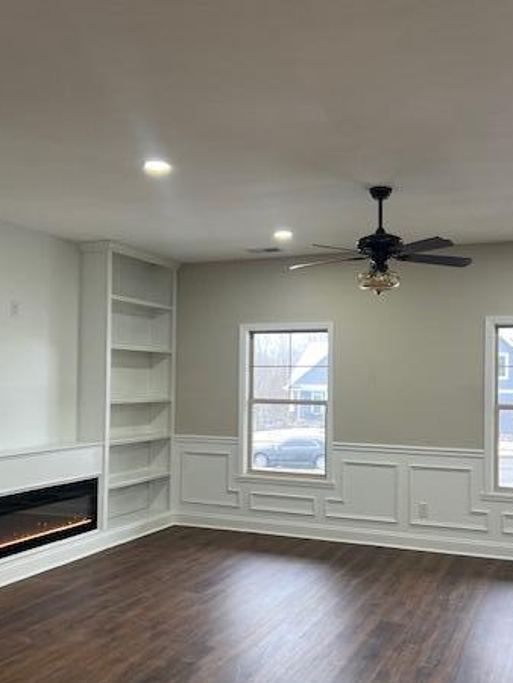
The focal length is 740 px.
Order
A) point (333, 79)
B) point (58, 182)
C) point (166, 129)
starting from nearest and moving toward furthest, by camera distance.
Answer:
point (333, 79), point (166, 129), point (58, 182)

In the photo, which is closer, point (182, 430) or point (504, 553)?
point (504, 553)

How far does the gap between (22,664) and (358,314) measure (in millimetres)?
4304

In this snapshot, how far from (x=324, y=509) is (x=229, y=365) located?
67.0 inches

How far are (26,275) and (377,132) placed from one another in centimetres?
350

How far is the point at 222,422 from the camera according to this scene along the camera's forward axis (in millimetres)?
7430

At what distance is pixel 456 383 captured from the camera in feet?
21.4

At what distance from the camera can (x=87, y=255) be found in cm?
666

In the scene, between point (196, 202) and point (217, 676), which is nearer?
point (217, 676)

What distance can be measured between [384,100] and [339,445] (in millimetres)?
4226

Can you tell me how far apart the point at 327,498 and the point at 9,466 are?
2987 millimetres

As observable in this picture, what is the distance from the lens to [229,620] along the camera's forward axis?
4.53 meters

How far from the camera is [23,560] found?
544 centimetres

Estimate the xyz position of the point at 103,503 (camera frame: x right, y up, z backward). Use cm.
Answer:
(-134, -143, -642)

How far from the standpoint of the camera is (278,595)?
5.08 meters

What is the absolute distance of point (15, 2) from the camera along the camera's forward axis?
241cm

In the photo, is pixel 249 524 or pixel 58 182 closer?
pixel 58 182

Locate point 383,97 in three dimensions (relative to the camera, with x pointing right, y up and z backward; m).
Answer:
(0.54, 1.04, -3.19)

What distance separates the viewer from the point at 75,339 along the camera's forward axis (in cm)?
663

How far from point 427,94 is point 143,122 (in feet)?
4.30

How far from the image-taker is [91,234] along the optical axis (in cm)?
627

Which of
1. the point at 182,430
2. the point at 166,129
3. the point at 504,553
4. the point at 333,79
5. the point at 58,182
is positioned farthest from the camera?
the point at 182,430

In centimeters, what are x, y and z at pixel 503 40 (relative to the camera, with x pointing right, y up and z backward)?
(87, 106, -265)
